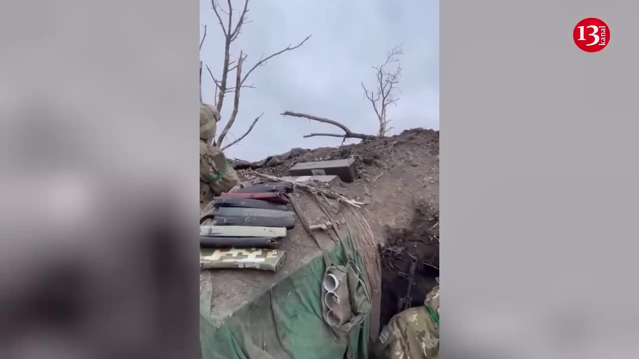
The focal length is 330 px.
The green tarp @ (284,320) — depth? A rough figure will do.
2.1 m

